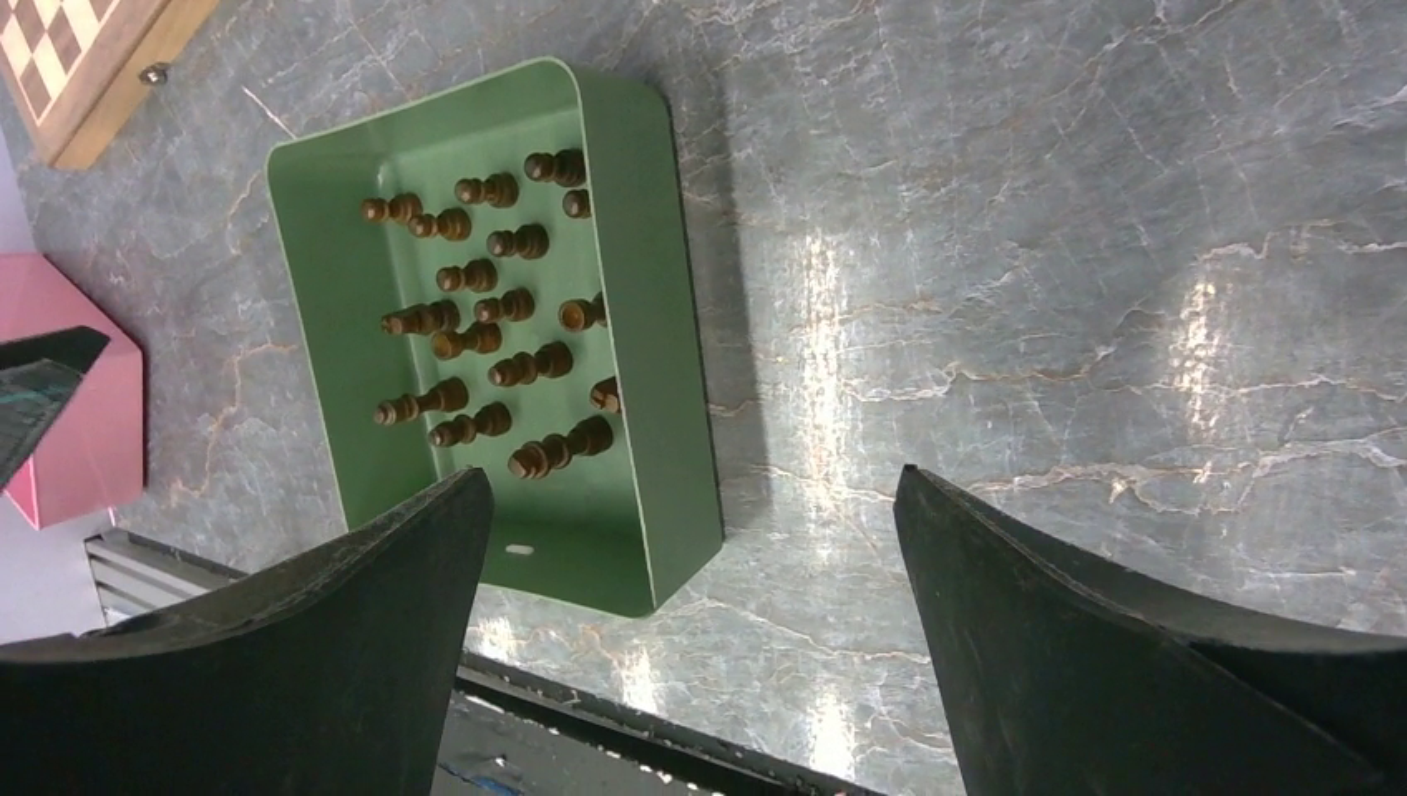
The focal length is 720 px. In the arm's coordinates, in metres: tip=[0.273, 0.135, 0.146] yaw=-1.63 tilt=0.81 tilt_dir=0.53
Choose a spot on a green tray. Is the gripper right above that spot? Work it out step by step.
Green tray: pixel (618, 521)
Where the gripper would land: (880, 371)
Offset right in the picture ≈ -0.121 m
Offset up in the picture ≈ -0.082 m
Picture right, in the arm's axes = (cos(yaw), sin(yaw)) = (cos(-1.63), sin(-1.63)) = (-0.059, -0.998)
Picture up, in the arm's axes = (-sin(yaw), cos(yaw)) = (0.998, -0.059)
Move = offset right × picture right + offset up × picture up = -0.121 × (-0.059, -0.998) + (-0.082) × (0.998, -0.059) = (-0.075, 0.126) m
Goal = tip + move = (0.273, 0.135) + (-0.075, 0.126) = (0.198, 0.261) m
Length of the move = √((-0.075)² + 0.126²) = 0.147 m
Lined up (within 0.02 m)? 0.147 ≥ 0.02, so no
